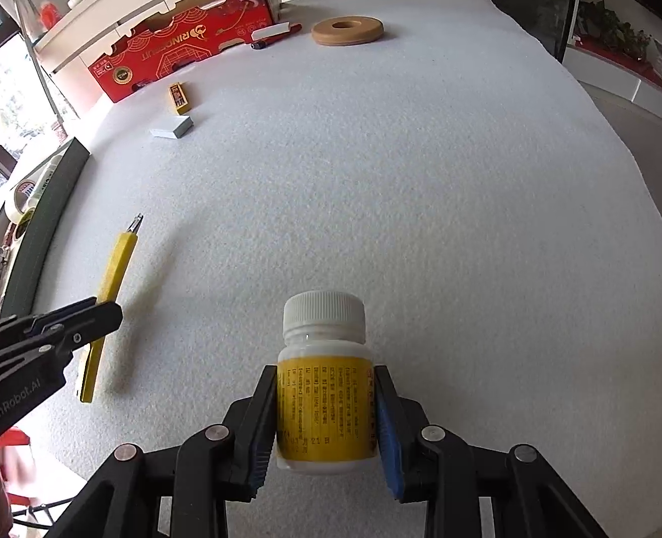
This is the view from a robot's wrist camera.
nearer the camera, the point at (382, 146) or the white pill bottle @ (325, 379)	white pill bottle @ (325, 379)
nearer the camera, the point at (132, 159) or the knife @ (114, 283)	knife @ (114, 283)
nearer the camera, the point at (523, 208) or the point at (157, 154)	point at (523, 208)
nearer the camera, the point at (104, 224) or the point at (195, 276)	point at (195, 276)
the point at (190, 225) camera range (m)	0.19
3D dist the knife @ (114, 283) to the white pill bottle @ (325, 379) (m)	0.15
